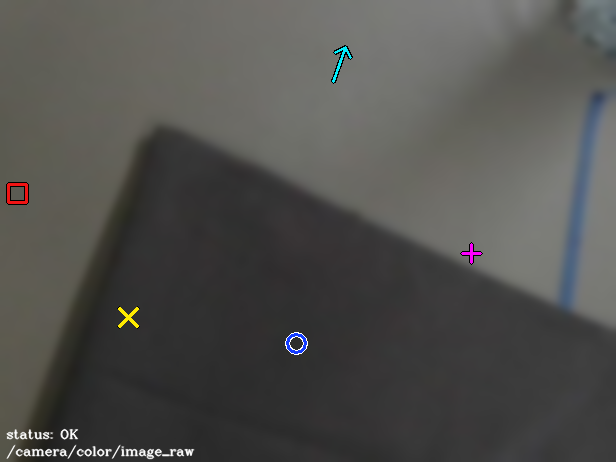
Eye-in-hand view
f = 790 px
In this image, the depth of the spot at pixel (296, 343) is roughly 13.4 inches.
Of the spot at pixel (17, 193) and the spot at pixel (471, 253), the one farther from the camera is the spot at pixel (471, 253).
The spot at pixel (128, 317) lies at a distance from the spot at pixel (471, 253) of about 7.1 inches.
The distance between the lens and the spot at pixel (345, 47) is 15.8 inches.
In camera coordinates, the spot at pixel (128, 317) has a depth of 12.1 inches.
